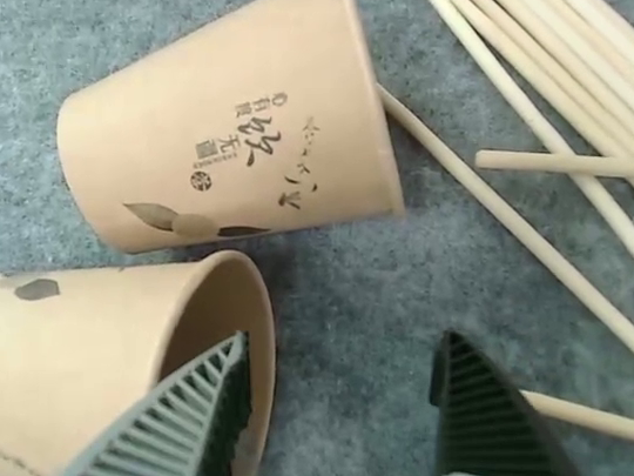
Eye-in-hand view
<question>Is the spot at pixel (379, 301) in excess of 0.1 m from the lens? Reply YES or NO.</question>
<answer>YES</answer>
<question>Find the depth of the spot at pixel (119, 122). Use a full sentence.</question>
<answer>From where the picture was taken, the spot at pixel (119, 122) is about 0.128 m away.</answer>
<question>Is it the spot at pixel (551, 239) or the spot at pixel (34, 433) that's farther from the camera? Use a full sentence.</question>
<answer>Of the two, the spot at pixel (551, 239) and the spot at pixel (34, 433), the farther is the spot at pixel (551, 239).</answer>
